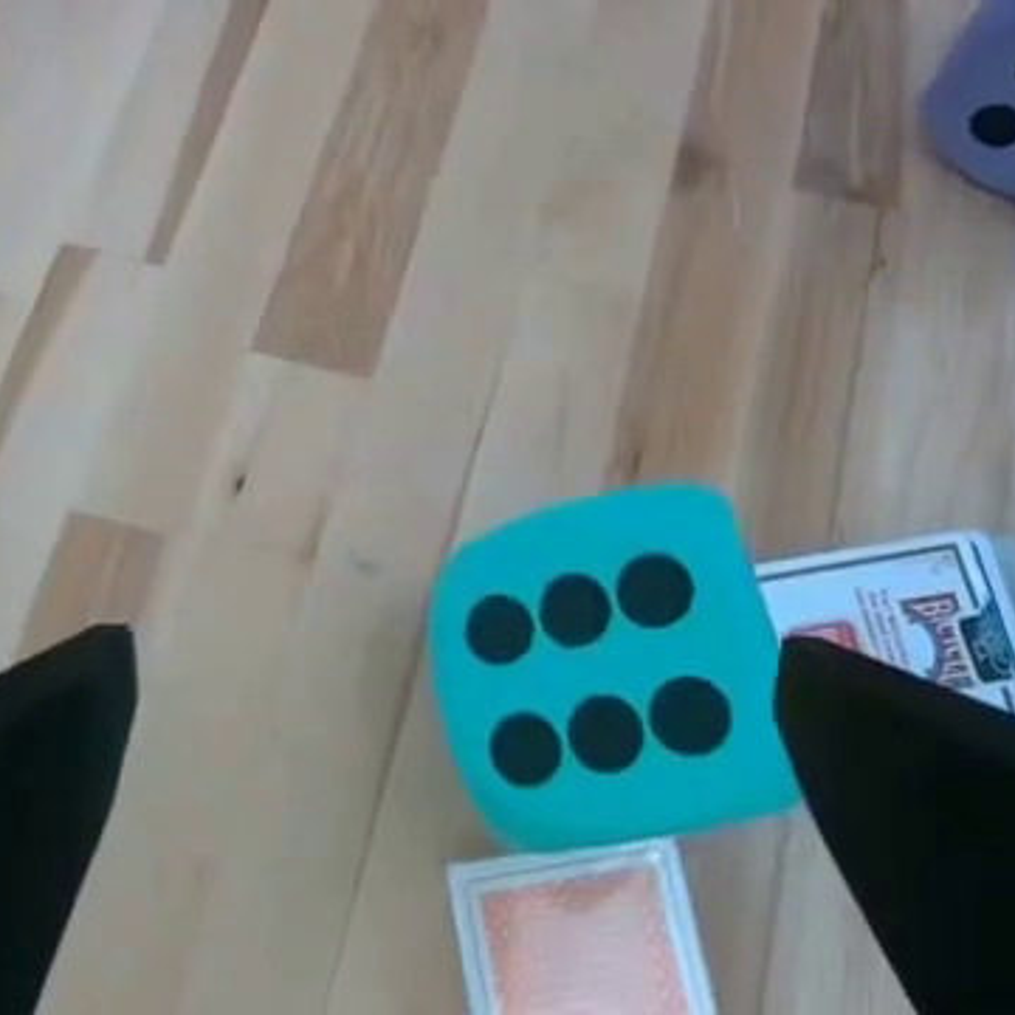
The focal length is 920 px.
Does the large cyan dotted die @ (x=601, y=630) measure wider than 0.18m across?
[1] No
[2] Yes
[1]
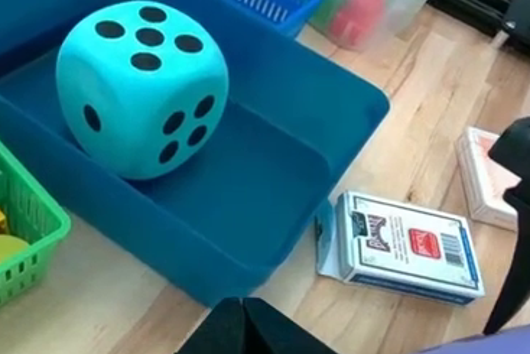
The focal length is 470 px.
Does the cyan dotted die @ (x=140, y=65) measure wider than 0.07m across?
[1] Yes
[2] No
[1]
